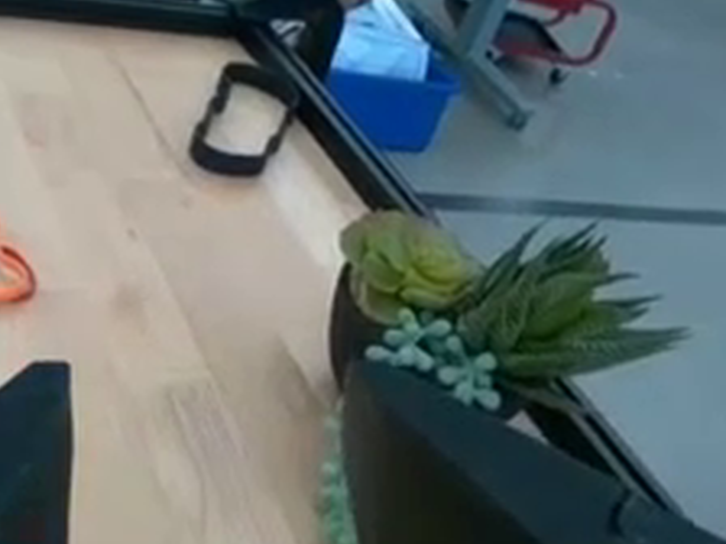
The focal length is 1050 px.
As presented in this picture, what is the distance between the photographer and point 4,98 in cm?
60.7

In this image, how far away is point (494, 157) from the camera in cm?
283.9

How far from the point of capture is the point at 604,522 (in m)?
0.08

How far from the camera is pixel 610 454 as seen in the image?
0.52 meters

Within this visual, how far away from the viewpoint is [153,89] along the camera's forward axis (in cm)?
68.0

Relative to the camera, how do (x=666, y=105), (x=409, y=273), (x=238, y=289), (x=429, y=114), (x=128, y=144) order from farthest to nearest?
(x=666, y=105) > (x=429, y=114) > (x=128, y=144) > (x=238, y=289) > (x=409, y=273)

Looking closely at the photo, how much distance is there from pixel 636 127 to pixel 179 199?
2892 millimetres

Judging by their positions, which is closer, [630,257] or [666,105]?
[630,257]

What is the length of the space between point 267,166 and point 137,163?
0.291 feet

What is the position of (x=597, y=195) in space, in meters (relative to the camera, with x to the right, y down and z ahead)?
(0.566, -0.196, 2.864)

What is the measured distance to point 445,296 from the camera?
46.1 centimetres

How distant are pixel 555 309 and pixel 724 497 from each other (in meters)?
1.72

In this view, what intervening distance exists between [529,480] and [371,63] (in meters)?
2.43

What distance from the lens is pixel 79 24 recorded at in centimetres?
72.1

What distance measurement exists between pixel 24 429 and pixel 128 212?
0.49 metres

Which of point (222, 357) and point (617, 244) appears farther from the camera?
point (617, 244)

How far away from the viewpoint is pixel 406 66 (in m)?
2.52

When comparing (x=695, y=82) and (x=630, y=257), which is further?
(x=695, y=82)

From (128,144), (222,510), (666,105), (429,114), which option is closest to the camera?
(222,510)

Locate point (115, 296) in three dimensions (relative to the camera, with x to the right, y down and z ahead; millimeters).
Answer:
(-119, 12, 498)

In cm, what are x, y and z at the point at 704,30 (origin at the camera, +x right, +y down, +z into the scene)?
(124.7, -92.1, 435.2)

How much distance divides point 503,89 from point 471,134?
27.4 centimetres

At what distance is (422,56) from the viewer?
2570mm
